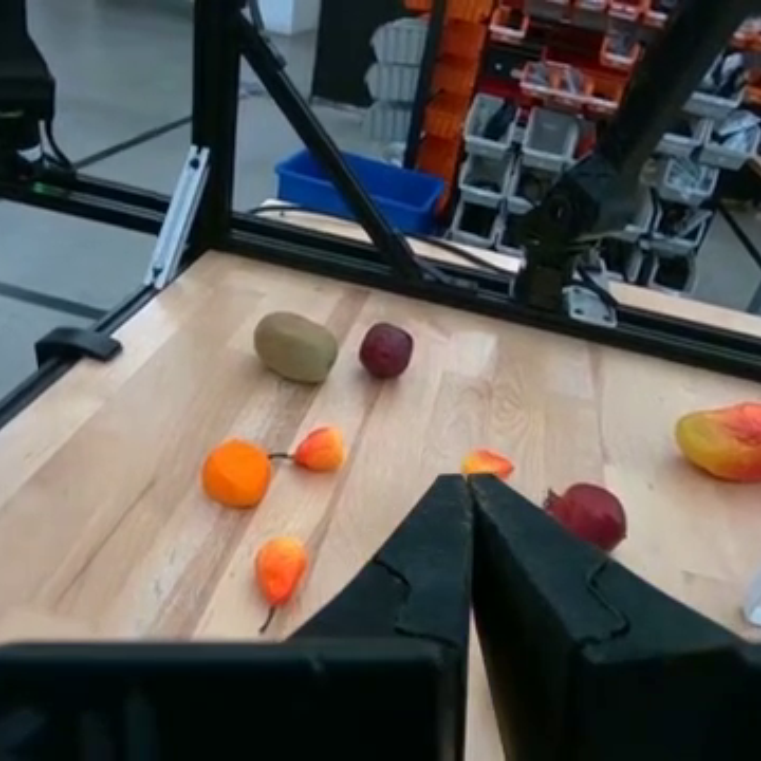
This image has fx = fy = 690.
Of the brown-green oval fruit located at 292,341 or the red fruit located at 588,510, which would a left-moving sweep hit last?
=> the brown-green oval fruit
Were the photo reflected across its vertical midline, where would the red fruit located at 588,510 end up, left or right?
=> left
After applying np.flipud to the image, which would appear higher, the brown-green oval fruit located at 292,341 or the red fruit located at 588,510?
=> the red fruit
